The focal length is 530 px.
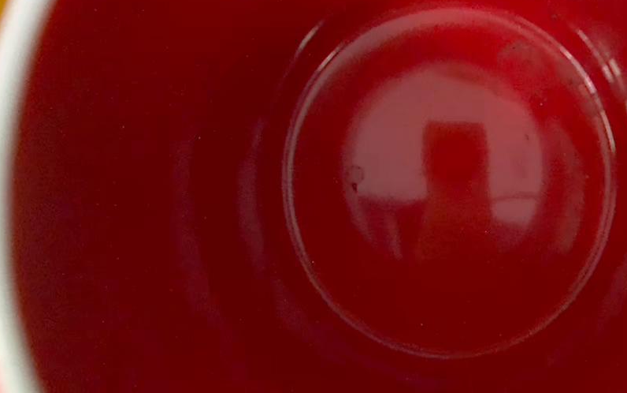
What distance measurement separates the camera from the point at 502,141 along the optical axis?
0.386ft

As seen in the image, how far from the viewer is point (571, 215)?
11.4cm

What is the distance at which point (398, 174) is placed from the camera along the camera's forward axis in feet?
0.406

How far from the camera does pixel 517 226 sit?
0.388ft

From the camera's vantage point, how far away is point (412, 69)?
12.1 centimetres

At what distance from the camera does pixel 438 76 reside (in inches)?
4.73

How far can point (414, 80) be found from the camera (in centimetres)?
12.1

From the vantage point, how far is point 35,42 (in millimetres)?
54

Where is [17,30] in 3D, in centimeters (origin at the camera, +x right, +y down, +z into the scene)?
(-2.5, -1.4, 5.4)

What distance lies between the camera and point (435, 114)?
121 mm
